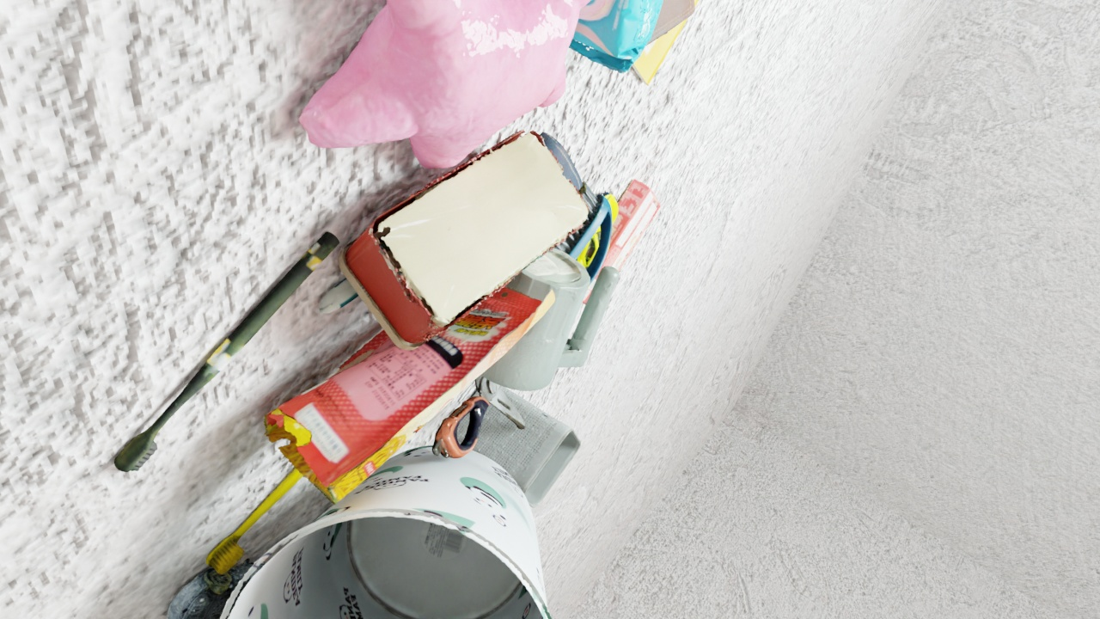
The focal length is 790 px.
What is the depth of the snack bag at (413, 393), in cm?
57.5
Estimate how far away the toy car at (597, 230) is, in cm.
85.9
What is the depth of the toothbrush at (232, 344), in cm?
48.3
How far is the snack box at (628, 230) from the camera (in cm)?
93.2
